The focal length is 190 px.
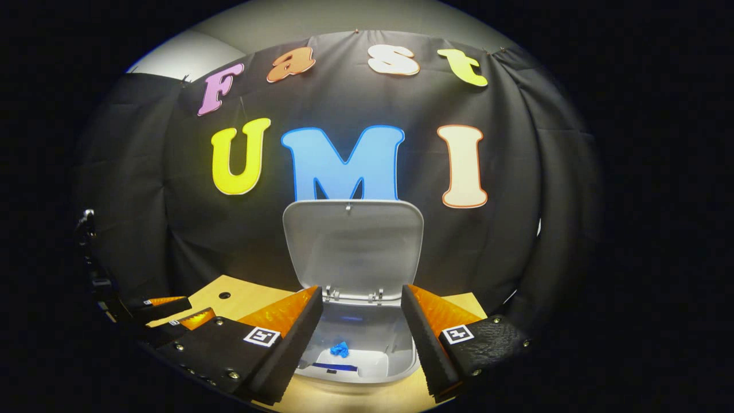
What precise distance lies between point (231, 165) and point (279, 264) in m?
0.431

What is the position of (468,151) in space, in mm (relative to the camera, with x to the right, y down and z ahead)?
(333, -216, 487)

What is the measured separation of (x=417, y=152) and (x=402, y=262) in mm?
375

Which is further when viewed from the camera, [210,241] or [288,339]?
[210,241]

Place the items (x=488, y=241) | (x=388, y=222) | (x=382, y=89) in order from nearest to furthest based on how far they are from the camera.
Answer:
(x=388, y=222), (x=382, y=89), (x=488, y=241)

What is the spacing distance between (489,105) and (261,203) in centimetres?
90.0

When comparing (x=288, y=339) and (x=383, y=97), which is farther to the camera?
(x=383, y=97)

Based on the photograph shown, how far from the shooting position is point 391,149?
47.9 cm

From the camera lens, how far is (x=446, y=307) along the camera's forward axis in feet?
0.331

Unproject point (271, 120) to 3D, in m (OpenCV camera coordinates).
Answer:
(-0.292, -0.327, 0.466)

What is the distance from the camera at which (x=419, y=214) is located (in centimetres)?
22.6

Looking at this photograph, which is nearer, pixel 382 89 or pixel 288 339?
pixel 288 339

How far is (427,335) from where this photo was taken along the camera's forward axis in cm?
7.1

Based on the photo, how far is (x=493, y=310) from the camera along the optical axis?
1.942ft

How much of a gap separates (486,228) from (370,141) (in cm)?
50.5

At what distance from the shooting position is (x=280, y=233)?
0.540 meters

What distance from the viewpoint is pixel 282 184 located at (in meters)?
0.504

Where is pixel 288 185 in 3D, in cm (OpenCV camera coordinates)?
(-22.0, -8.5, 50.4)

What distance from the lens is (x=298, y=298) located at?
0.122 m

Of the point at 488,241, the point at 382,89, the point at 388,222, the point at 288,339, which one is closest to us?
the point at 288,339

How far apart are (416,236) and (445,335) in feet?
0.594

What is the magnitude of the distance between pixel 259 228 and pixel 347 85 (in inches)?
23.41

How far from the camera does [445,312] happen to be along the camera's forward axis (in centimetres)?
9.4
